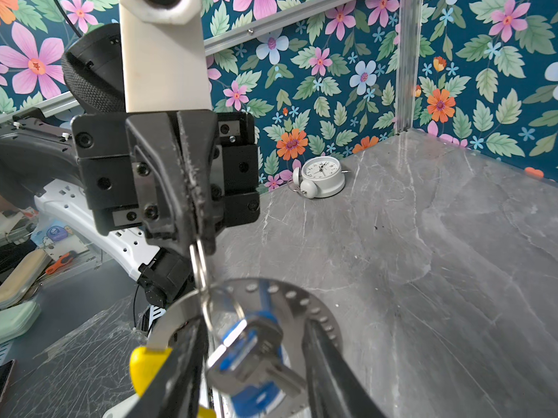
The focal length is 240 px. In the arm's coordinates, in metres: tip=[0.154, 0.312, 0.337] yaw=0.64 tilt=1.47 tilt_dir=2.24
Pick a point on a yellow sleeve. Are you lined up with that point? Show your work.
Yellow sleeve: pixel (146, 362)
Where the gripper would land if lowered vertically: (249, 331)
Offset right in the picture ≈ -0.024 m
Offset up in the picture ≈ -0.017 m
Picture right, in the arm's axes = (cos(yaw), sin(yaw)) = (cos(0.64), sin(0.64)) = (0.802, 0.597)
Picture up, in the arm's axes = (-sin(yaw), cos(yaw)) = (-0.597, 0.802)
Move = offset right × picture right + offset up × picture up = -0.024 × (0.802, 0.597) + (-0.017) × (-0.597, 0.802) = (-0.009, -0.028) m
New position = tip + move = (0.154, 0.312) + (-0.009, -0.028) = (0.145, 0.284) m
Length of the move = √((-0.009)² + (-0.028)²) = 0.029 m
Lined up (within 0.02 m)? 0.029 ≥ 0.02, so no
